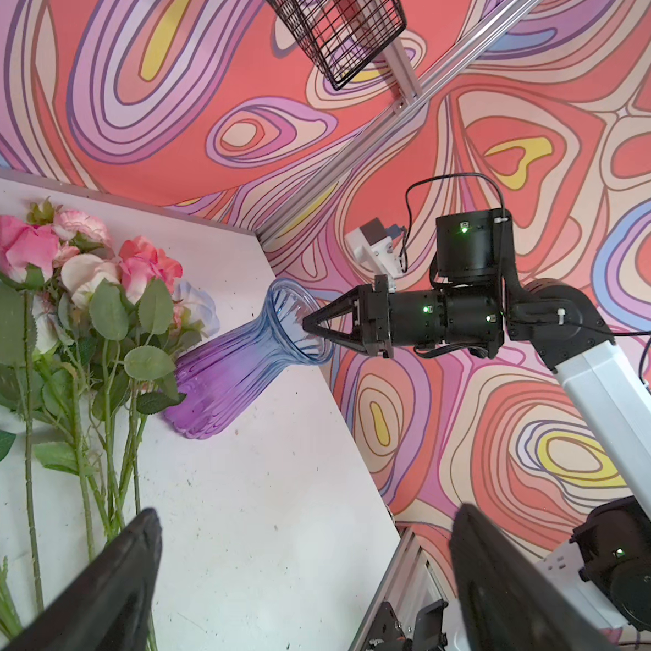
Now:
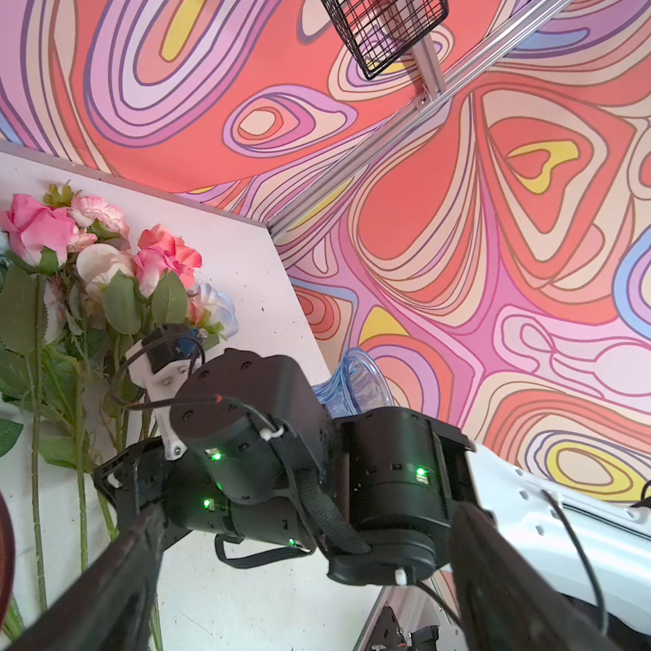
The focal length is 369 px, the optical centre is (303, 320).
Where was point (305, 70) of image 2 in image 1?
[283, 81]
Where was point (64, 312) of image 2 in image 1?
[53, 323]
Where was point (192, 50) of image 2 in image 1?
[170, 69]
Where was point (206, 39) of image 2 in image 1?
[183, 58]
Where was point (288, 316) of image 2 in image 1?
hidden
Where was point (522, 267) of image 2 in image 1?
hidden
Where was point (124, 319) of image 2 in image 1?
[111, 325]
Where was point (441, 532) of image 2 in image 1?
moved
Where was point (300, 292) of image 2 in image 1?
hidden
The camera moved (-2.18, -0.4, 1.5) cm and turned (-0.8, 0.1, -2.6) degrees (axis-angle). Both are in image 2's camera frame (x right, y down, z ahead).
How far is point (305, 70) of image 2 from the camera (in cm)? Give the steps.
Match in image 1: (283, 81)
Lens distortion: small, but non-square pixels can throw off triangulation
Depth by eye ~ 58.5 cm
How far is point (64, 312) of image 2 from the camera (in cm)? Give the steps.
Match in image 1: (53, 323)
Lens distortion: small
With the camera's turn undone = (53, 323) rotated by (0.8, -0.1, 2.6) degrees = (52, 306)
Disparity in x = 52 - 64 = -12 px
Pixels from centre = 52 - 303 = -251 px
Depth = (focal length * move right - pixels from centre * move ahead) / disparity = (369 * (-2.18) - (-251) * 1.5) / (-12) = (-804.42 - (-376.5)) / (-12) = -427.92 / (-12) = 35.7 cm
